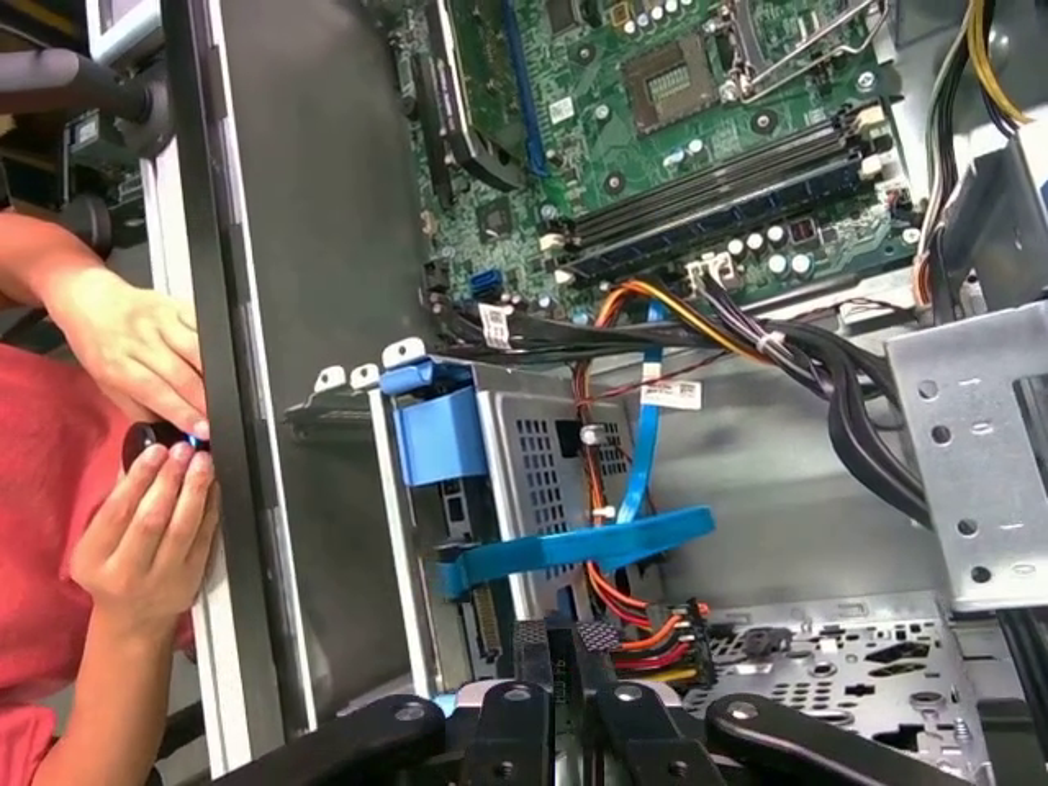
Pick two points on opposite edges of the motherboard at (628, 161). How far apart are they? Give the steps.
Physical size ~ 26.2 cm
Opposite edges: (416, 161), (898, 161)
Size in the image = 898 - 416 = 482 px
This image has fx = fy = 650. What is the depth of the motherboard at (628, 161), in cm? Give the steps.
Distance = focal length * physical size / size in the image = 650 * 26.2 / 482 = 35.3 cm
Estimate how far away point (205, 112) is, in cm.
25.4
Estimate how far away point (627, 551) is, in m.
0.161
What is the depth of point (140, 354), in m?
0.482
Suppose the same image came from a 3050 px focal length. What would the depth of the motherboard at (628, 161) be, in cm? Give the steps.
Distance = focal length * physical size / size in the image = 3050 * 26.2 / 482 = 165.8 cm
